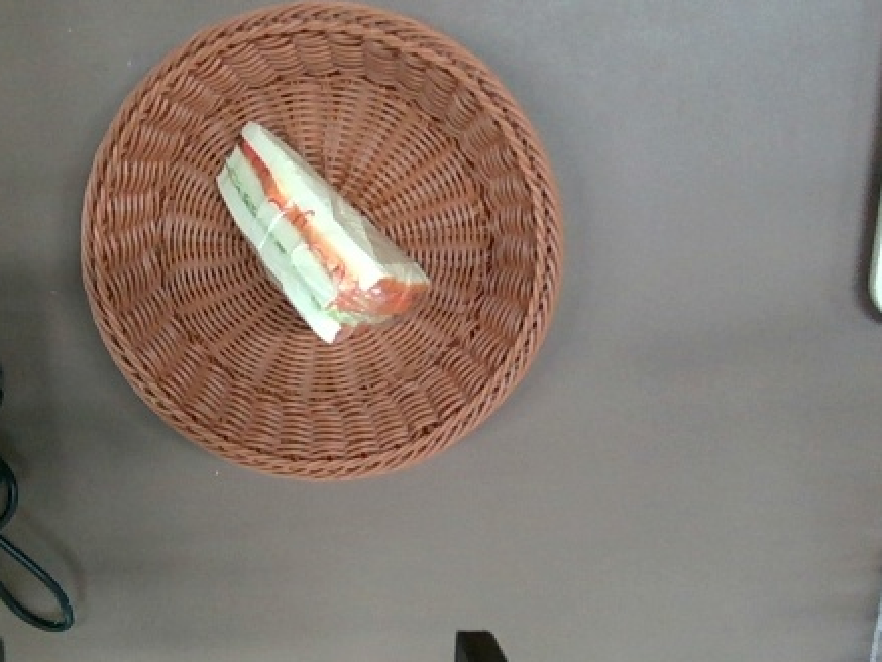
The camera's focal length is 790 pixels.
1. Pick the bigger one in real life: the basket near column 158, row 346 or the sandwich.
The basket.
2. what move in the camera's directions, left/right, up/down and forward/back, gets the sandwich near column 315, row 235 to where the basket near column 158, row 346 is?
Left: 10.8cm, down: 6.2cm and forward: 9.2cm.
